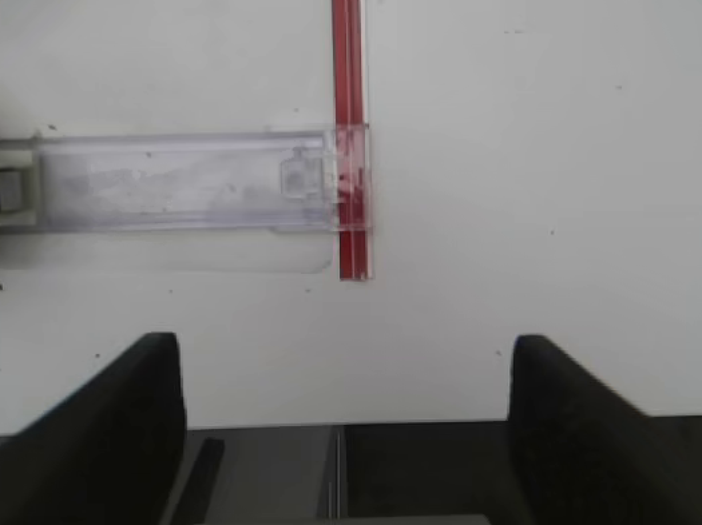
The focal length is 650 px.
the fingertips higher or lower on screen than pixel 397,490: higher
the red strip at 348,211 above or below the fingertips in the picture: above
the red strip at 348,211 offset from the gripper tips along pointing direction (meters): 0.121
